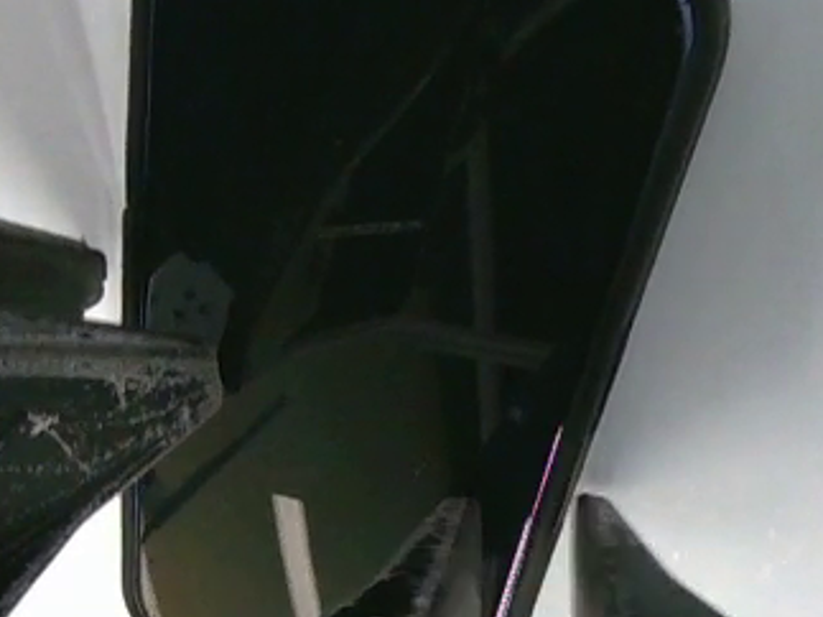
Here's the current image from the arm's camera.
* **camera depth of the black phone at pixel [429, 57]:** 12.4 centimeters
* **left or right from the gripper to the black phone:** left
